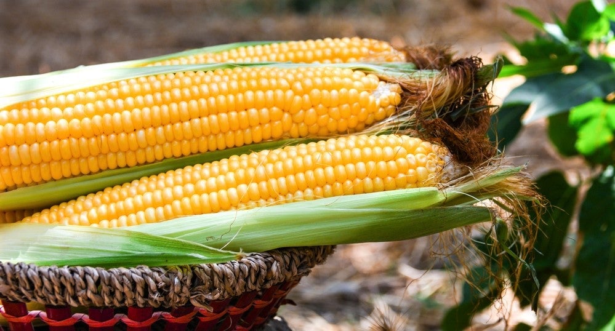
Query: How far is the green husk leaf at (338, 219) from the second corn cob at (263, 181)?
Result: The distance from the green husk leaf at (338, 219) to the second corn cob at (263, 181) is 0.036 m.
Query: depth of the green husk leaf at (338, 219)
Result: Looking through the camera, the green husk leaf at (338, 219) is about 0.334 m away.
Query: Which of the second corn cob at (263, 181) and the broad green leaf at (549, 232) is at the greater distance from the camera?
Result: Of the second corn cob at (263, 181) and the broad green leaf at (549, 232), the one with the larger depth is the broad green leaf.
